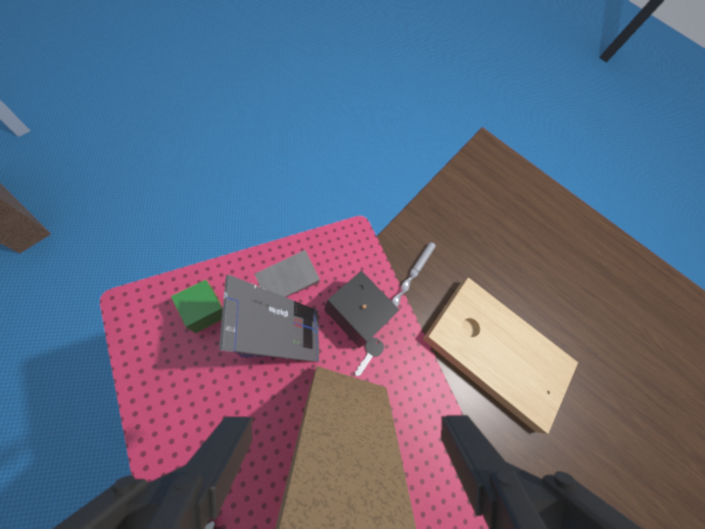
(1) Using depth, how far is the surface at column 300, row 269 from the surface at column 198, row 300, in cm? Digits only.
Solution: 13.7
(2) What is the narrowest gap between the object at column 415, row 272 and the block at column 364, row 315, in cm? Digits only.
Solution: 1.3
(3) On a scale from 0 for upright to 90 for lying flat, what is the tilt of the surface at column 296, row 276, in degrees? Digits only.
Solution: 78
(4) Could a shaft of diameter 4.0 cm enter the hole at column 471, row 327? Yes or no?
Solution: No.
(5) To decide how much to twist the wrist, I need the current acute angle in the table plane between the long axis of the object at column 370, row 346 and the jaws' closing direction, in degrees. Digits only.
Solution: 54
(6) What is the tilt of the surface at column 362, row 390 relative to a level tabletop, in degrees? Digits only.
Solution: 58
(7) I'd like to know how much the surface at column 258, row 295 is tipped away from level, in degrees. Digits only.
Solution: 56
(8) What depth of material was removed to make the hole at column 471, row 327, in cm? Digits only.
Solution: 1.2
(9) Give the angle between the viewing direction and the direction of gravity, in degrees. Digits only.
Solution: 25
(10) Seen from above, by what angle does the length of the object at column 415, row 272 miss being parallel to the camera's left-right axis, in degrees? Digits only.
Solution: 56
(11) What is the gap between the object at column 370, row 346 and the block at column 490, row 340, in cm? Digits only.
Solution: 5.9
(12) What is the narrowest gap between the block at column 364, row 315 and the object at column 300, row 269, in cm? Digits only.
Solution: 3.4
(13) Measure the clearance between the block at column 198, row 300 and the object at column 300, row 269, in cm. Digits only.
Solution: 5.4
